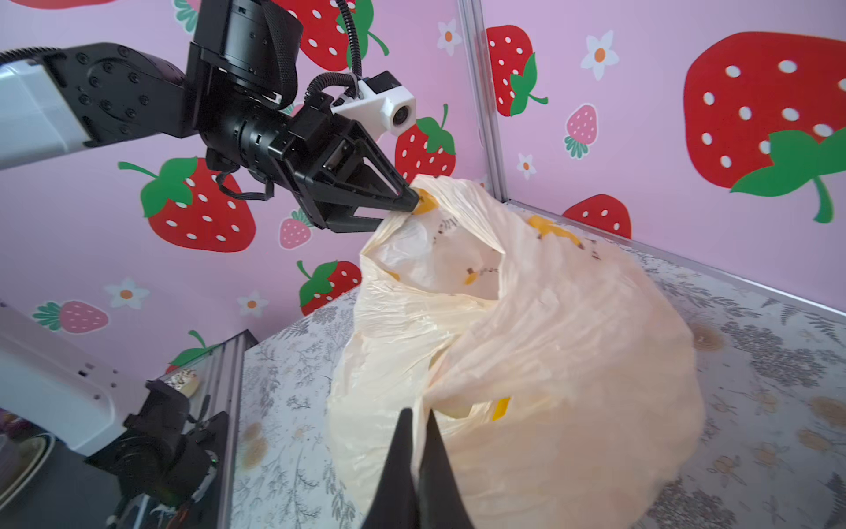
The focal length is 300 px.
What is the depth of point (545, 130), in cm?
63.0
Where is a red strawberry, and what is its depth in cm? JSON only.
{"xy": [198, 219], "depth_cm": 57.2}
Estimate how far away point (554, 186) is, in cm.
67.4
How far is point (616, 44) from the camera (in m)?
0.45
